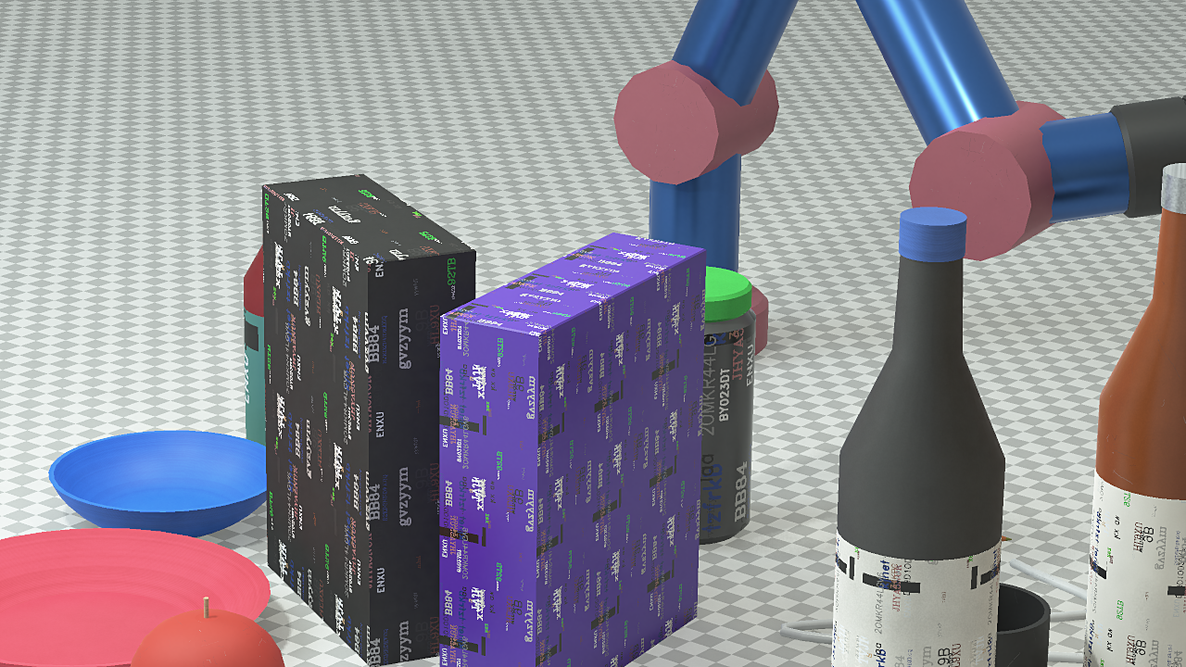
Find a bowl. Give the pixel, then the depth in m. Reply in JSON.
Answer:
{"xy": [163, 481], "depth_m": 2.117}

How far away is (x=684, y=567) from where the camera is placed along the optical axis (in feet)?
6.329

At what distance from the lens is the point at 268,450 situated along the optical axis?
1.989 meters

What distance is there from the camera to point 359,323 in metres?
1.835

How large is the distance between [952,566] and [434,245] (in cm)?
35.3

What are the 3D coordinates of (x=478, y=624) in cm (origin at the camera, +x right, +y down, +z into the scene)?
(-5.7, 14.6, 181.3)

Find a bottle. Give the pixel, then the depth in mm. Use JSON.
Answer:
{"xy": [921, 481], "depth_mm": 1622}

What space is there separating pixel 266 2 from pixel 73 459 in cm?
129.9

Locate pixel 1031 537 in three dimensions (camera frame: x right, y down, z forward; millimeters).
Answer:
(252, 117, 2074)

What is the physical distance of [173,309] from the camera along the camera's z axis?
245.4 cm

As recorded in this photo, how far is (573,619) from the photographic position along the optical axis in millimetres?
1828

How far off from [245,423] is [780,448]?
1.089ft

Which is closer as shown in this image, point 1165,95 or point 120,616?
point 120,616

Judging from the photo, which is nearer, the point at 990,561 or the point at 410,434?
the point at 990,561

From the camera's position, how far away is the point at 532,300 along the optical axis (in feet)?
5.901

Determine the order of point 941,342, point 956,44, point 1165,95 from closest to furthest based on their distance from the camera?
point 941,342 → point 956,44 → point 1165,95

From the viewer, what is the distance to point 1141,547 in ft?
5.654

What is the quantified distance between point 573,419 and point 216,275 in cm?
78.5

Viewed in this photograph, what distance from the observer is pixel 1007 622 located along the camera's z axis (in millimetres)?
1795
